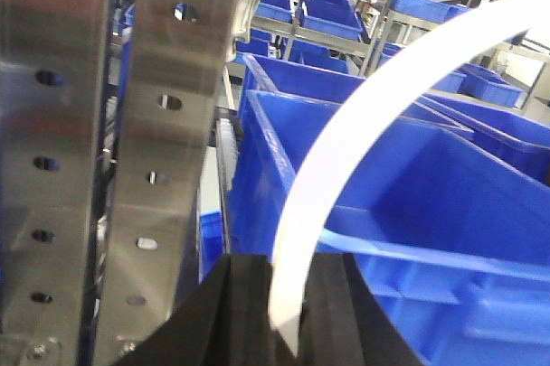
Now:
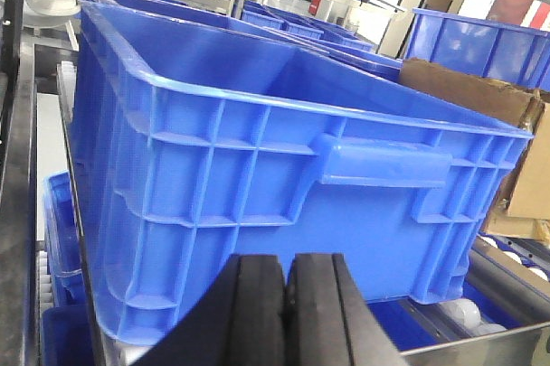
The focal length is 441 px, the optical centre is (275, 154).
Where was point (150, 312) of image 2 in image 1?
out of view
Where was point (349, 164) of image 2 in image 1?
[496, 319]
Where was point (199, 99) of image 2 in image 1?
[353, 252]
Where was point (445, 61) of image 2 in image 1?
out of view
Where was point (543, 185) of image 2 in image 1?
out of view
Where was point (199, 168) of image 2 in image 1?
hidden
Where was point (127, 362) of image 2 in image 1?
out of view
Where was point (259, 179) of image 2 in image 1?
[401, 320]
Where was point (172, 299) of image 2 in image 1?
out of view
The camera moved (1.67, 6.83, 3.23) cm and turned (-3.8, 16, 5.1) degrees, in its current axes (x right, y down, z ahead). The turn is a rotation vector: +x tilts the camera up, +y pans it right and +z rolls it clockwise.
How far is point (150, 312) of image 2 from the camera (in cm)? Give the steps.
Same point in image 1: out of view, so can't triangulate
Estimated depth: about 27.2 cm
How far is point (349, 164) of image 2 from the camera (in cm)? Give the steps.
Same point in image 1: (496, 319)
Lens distortion: small
With the camera's turn undone = (496, 319) rotated by (3.8, -16, -5.1) degrees = (366, 260)
Shift in y = 260 - 164 = 96 px
Pixels from centre = 260 - 154 = 106 px
Depth = (focal length * move down - pixels from centre * move ahead) / shift = (441 * 6.83 - 106 * 3.23) / 96 = (3012.03 - 342.38) / 96 = 2669.65 / 96 = 27.8 cm
